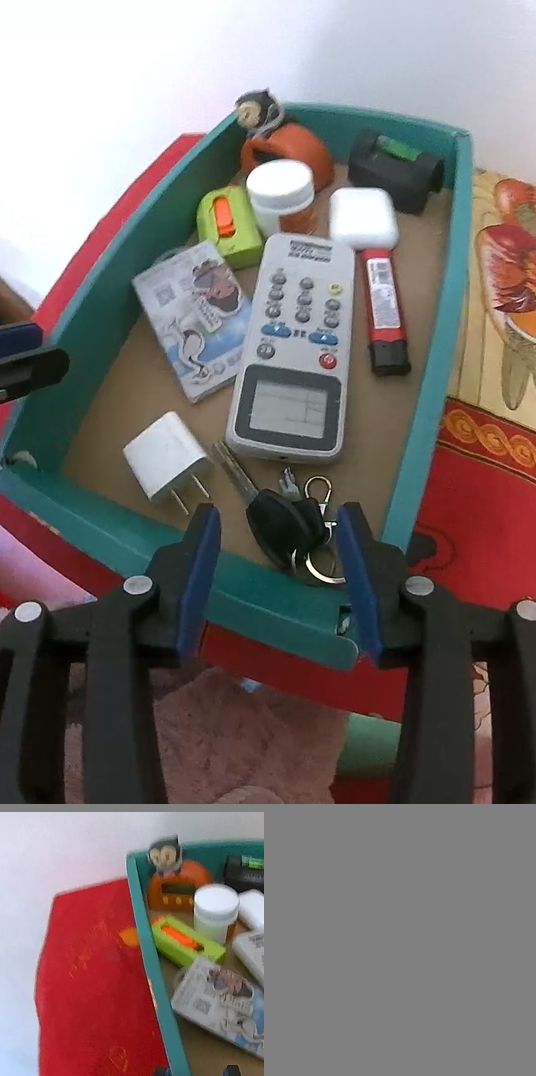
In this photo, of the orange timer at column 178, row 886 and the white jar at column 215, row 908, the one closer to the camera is the white jar.
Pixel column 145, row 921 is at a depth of 20.6 centimetres.
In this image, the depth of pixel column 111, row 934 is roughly 27.9 centimetres.
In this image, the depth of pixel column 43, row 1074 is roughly 19.0 centimetres.
